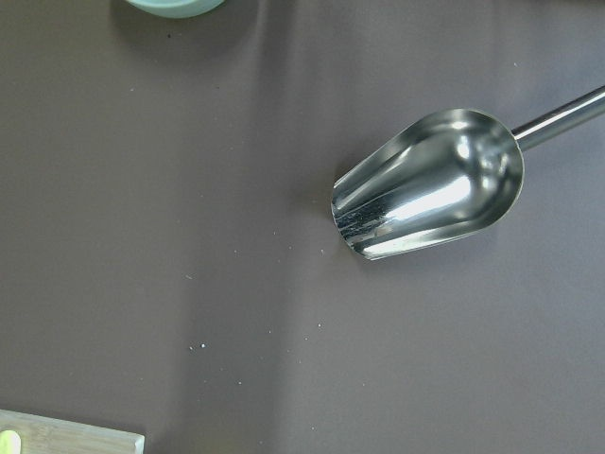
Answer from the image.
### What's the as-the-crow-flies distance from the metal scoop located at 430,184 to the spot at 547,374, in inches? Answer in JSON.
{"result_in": 7.2}

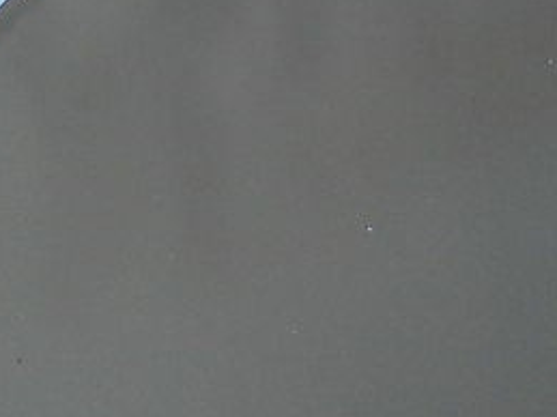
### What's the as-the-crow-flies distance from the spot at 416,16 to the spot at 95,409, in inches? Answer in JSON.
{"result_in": 8.8}

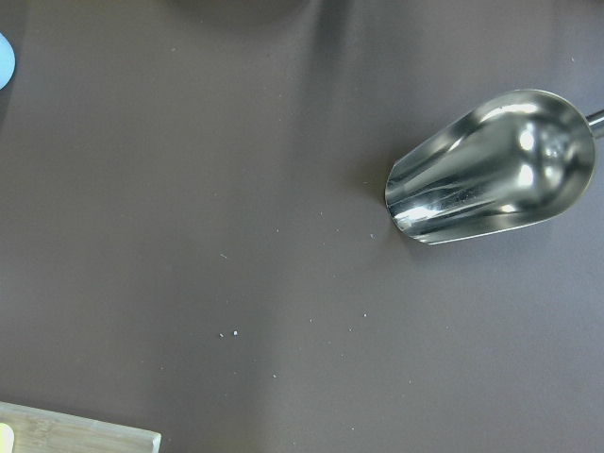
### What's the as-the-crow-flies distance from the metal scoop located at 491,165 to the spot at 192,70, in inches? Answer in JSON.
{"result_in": 9.7}

